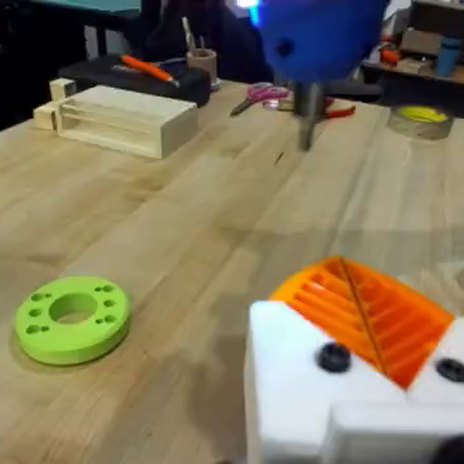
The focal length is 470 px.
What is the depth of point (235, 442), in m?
0.308
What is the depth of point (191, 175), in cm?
63.3
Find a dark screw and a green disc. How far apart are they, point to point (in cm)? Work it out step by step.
Dark screw: at (333, 355), depth: about 11.2 cm
Green disc: at (72, 315), depth: about 39.4 cm
Gap in the image plane: about 16.0 cm
Depth gap = 39.4 - 11.2 = 28.2 cm
Straight-line distance = sqrt(gap in the image plane^2 + depth gap^2) = sqrt(16.0^2 + 28.2^2) = 32.4 cm
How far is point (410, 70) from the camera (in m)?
2.185
